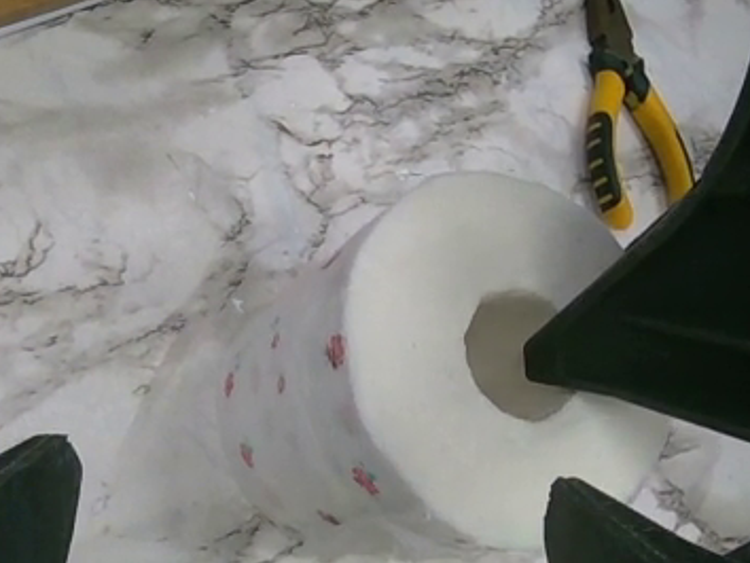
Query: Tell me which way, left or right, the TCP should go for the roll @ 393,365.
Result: right
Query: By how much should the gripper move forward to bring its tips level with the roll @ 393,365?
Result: 6.1 cm
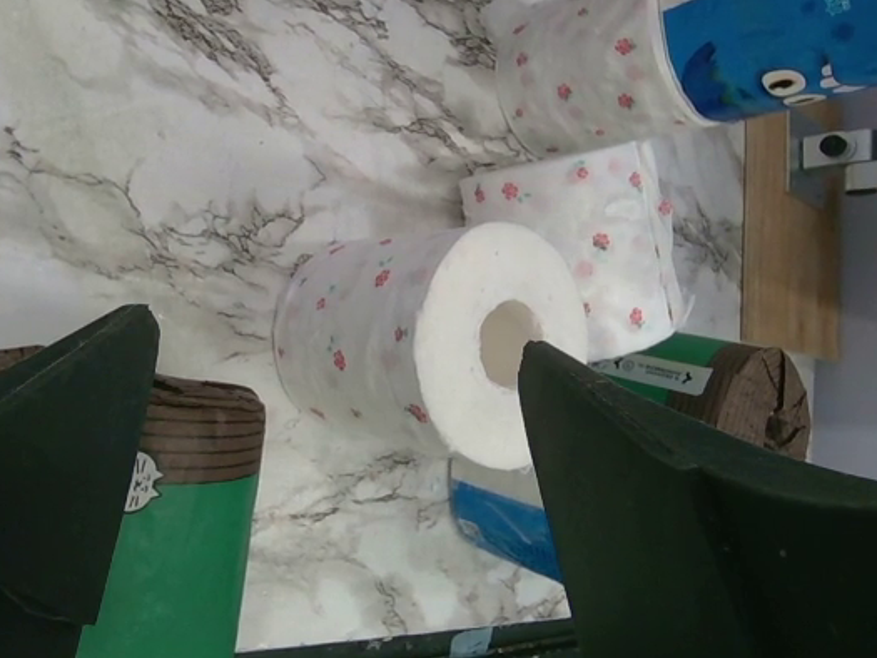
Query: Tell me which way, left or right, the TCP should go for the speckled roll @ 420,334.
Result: right
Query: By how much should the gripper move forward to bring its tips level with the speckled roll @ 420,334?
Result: 6.4 cm
